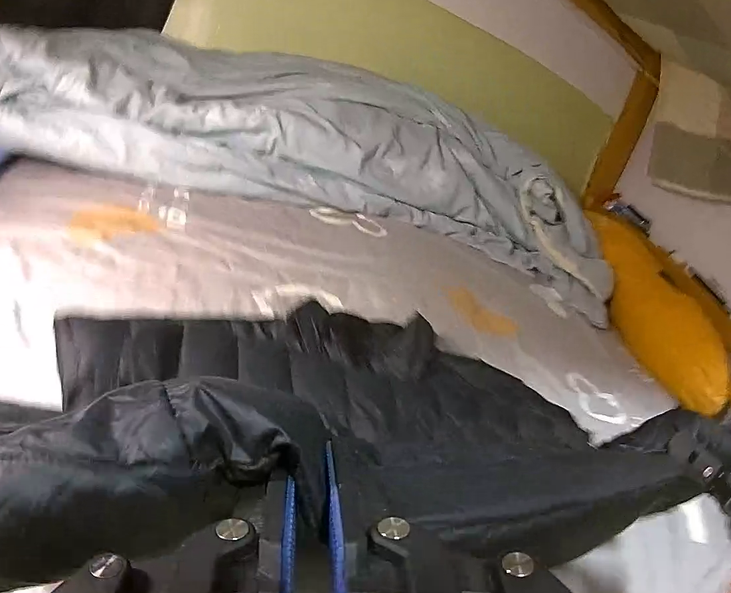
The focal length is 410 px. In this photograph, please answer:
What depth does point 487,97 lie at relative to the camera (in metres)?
1.105

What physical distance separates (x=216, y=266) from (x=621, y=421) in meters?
0.679

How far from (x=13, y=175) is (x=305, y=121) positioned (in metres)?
0.542

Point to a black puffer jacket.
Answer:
[439, 426]

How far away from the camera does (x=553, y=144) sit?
1.240 m

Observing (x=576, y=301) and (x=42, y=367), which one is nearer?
(x=42, y=367)

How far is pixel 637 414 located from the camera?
622mm

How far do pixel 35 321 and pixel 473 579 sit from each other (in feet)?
1.296

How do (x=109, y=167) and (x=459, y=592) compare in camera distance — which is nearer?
(x=459, y=592)

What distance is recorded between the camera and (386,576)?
0.063 m

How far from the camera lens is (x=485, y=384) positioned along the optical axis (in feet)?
1.407

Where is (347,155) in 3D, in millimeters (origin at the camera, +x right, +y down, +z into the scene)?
(-28, -274, 761)

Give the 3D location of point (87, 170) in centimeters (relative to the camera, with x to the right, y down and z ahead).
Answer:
(-44.7, -22.8, 54.3)

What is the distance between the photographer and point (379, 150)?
82.1 centimetres

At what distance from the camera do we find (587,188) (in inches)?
53.55

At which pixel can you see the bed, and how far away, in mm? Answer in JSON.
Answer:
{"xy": [187, 253], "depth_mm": 489}

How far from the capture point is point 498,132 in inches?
41.16

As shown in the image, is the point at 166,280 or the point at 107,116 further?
the point at 107,116

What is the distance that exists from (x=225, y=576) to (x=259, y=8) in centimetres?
112.7
